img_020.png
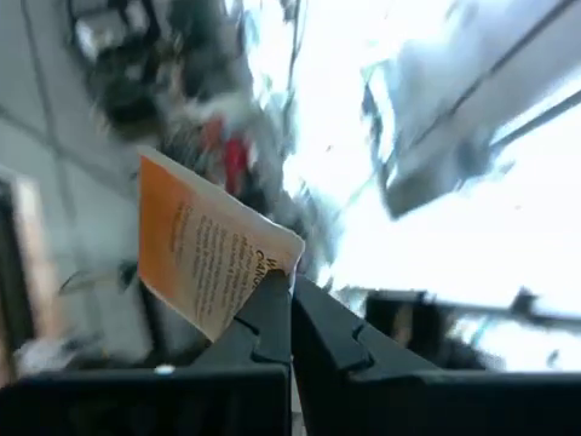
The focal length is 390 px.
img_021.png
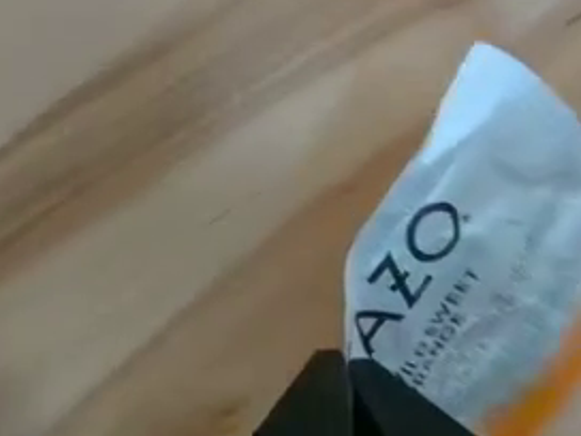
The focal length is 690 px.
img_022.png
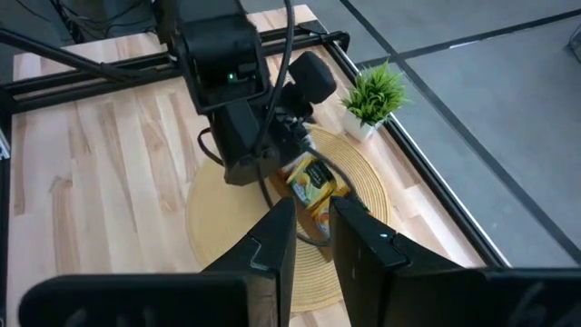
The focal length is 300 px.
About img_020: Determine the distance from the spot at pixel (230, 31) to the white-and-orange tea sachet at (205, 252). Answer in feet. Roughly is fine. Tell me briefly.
About 16 feet apart.
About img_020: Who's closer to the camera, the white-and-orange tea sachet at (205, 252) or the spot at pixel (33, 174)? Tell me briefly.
The white-and-orange tea sachet at (205, 252), it seems.
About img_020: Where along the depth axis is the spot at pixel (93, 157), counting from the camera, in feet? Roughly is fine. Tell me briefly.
I'd estimate 11 feet.
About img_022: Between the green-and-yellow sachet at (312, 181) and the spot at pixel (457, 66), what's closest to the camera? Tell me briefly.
the green-and-yellow sachet at (312, 181)
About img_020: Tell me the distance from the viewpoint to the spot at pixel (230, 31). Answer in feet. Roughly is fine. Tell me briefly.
Close to 15 feet.
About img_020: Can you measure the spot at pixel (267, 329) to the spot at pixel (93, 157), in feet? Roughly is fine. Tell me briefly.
Looks like 13 feet.
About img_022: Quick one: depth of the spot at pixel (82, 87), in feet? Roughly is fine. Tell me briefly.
The depth is 2 feet.
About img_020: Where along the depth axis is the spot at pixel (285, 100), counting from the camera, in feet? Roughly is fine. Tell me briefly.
The spot at pixel (285, 100) sits about 16 feet away.
